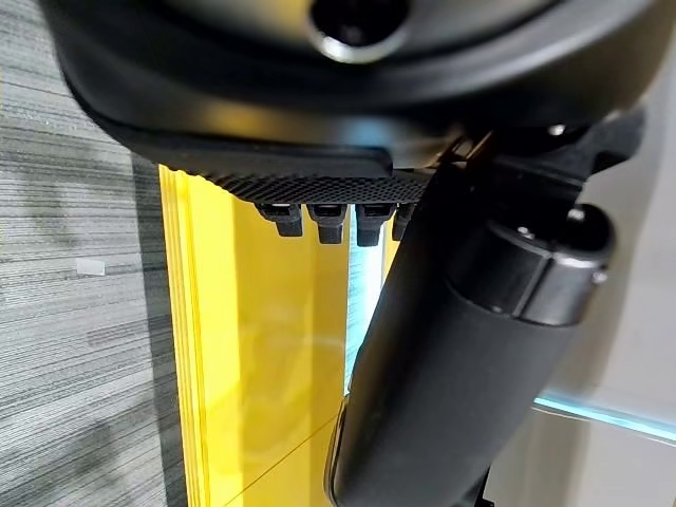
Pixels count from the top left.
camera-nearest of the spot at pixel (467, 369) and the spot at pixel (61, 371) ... The spot at pixel (467, 369).
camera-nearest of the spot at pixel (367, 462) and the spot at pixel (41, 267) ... The spot at pixel (367, 462).
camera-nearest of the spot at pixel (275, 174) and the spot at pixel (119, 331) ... The spot at pixel (275, 174).
